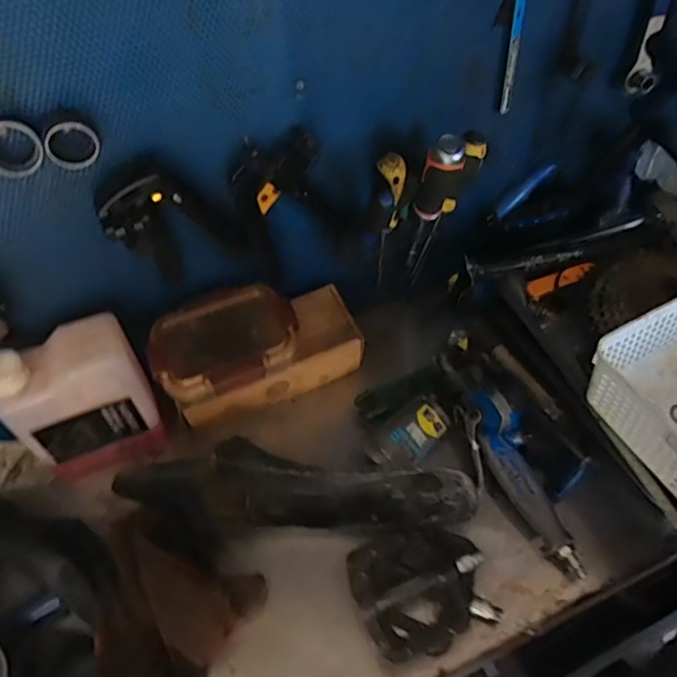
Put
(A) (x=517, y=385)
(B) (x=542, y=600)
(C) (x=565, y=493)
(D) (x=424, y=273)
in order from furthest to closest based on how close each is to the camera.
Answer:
(D) (x=424, y=273) > (A) (x=517, y=385) > (C) (x=565, y=493) > (B) (x=542, y=600)

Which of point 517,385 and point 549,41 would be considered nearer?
point 549,41

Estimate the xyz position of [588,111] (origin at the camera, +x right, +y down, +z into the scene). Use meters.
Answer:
(0.296, -0.268, 0.675)

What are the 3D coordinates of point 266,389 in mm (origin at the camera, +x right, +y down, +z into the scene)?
(-82, 57, 666)

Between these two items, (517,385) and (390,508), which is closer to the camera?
(390,508)

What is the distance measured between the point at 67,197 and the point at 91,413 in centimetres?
21.3

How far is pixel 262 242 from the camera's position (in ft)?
1.955

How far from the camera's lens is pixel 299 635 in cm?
55.6

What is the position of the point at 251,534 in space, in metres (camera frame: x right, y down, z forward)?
(-0.089, 0.201, 0.604)

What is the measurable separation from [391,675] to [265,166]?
47.0 cm

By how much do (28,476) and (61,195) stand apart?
33.4 cm

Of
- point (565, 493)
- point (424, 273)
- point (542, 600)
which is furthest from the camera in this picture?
point (424, 273)

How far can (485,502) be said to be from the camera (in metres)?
0.608

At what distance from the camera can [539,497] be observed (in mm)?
584

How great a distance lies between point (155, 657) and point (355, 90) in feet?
1.754

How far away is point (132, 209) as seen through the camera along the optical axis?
0.498 metres

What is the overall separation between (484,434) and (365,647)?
24.0cm

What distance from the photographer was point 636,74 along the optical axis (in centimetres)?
62.9

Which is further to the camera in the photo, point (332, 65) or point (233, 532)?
point (233, 532)

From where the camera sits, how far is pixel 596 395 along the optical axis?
0.558 metres

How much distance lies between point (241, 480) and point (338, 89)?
402 millimetres

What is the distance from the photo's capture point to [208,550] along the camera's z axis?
1.932 ft

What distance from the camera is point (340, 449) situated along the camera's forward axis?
0.690 m
